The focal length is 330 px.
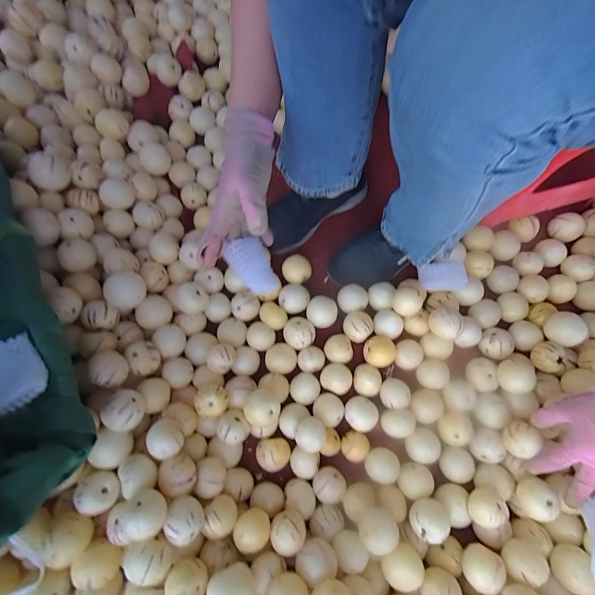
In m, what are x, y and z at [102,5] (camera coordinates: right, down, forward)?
(-0.416, -0.621, 0.704)

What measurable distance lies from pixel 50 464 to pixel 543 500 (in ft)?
1.875

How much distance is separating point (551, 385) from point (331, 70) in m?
0.530

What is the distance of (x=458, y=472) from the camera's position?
483 mm

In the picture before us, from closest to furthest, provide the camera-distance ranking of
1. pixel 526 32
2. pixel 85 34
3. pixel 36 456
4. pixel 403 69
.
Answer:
pixel 526 32 < pixel 403 69 < pixel 36 456 < pixel 85 34

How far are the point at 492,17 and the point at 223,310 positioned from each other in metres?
0.484

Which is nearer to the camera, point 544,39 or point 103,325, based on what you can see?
point 544,39

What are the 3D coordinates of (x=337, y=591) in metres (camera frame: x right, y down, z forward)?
(0.047, 0.346, 0.389)

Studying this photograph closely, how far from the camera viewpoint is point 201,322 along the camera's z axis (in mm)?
551

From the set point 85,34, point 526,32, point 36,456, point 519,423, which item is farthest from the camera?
point 85,34

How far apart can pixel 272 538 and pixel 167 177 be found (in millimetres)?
608

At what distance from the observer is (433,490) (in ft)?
1.574

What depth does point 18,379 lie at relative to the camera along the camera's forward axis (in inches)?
13.13

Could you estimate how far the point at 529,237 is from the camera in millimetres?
580

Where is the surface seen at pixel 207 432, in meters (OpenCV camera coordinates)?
(-0.136, 0.203, 0.499)

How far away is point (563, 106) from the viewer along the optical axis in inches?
6.84

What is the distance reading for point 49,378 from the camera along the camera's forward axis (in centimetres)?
35.2

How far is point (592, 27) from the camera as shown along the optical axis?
6.02 inches

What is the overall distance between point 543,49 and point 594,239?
58.0 centimetres

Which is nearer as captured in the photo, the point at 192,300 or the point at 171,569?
the point at 171,569

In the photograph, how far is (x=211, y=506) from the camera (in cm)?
43.2

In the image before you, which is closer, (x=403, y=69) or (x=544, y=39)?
(x=544, y=39)

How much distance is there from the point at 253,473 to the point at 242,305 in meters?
0.263
